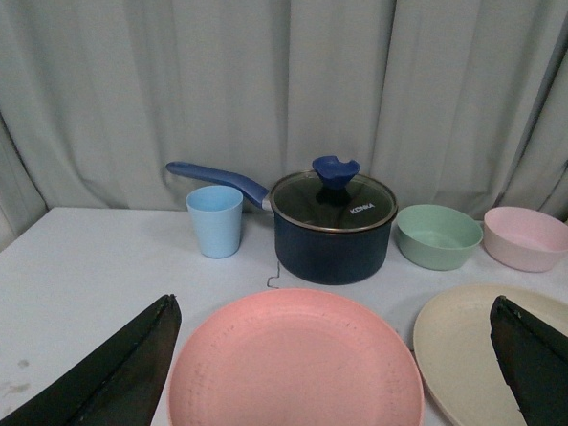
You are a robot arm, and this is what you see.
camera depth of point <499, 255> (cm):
53.6
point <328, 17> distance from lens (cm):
45.7
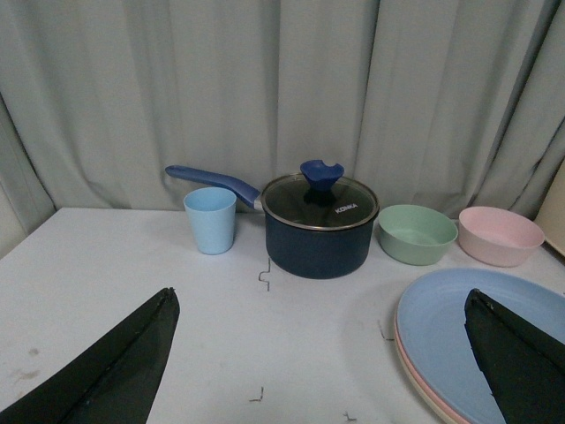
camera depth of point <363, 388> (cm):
34.9
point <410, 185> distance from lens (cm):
59.1
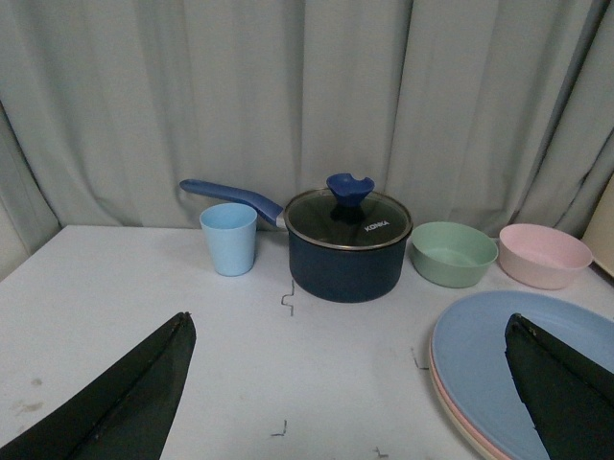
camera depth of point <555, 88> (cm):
48.9
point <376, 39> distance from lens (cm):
45.8
